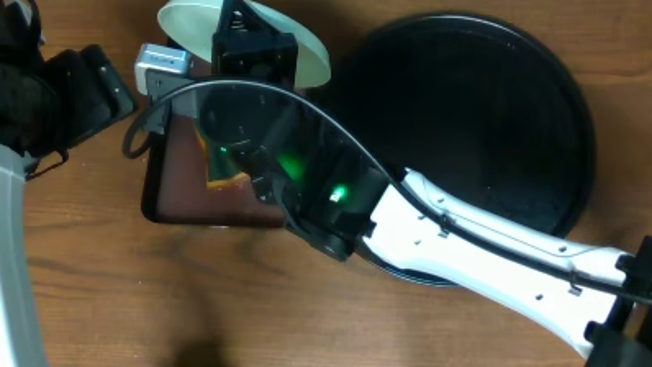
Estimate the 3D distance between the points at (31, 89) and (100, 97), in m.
0.072
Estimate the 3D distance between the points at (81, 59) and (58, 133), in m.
0.065
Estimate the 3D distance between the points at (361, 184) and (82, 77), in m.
0.246
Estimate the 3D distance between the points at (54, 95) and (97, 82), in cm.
5.6
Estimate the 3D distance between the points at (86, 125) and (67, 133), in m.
0.015
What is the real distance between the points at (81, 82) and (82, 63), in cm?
1.6
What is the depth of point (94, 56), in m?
0.635
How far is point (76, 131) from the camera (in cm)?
60.8
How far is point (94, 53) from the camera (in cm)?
63.5
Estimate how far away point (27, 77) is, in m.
0.561
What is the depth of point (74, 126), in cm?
60.8
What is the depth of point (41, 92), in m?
0.555
